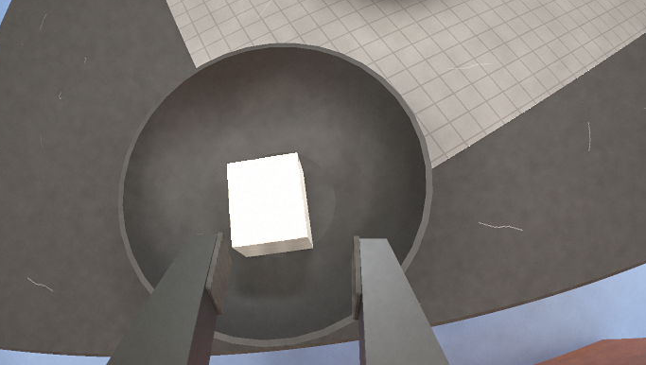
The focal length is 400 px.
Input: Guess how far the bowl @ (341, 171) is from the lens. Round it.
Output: About 23 centimetres.
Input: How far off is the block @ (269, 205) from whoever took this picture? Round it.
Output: About 20 centimetres.
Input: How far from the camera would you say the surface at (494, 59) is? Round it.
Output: About 26 centimetres.
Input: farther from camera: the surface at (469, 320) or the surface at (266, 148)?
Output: The surface at (469, 320).
